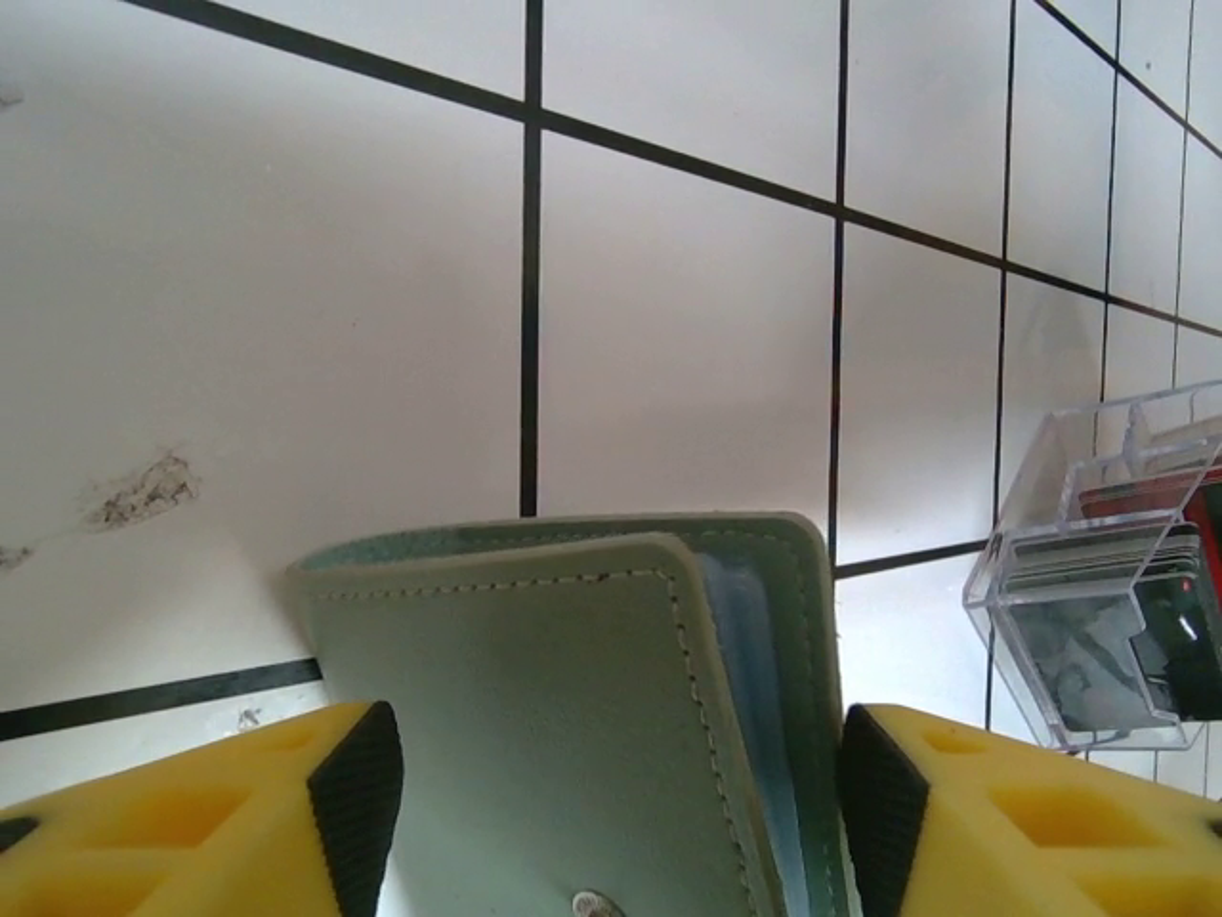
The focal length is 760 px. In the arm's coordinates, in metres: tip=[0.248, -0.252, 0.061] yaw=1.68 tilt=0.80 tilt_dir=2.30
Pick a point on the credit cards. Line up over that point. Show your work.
Credit cards: at (1129, 574)
Going straight down, the gripper lands at: (422, 645)
Error right in the image ~ 0.213 m
Error up in the image ~ -0.004 m
Image right, in the arm's axes = (cos(yaw), sin(yaw)) = (cos(1.68), sin(1.68)) = (-0.109, 0.994)
Image up, in the arm's axes = (-sin(yaw), cos(yaw)) = (-0.994, -0.109)
Move = error right * image right + error up * image up = 0.213 * (-0.109, 0.994) + (-0.004) * (-0.994, -0.109) = (-0.019, 0.212) m
Goal = tip + move = (0.248, -0.252) + (-0.019, 0.212) = (0.229, -0.040) m
Distance to move = sqrt((-0.019)**2 + 0.212**2) = 0.213 m
Already lined up (within 0.02 m)? 0.213 >= 0.02, so no
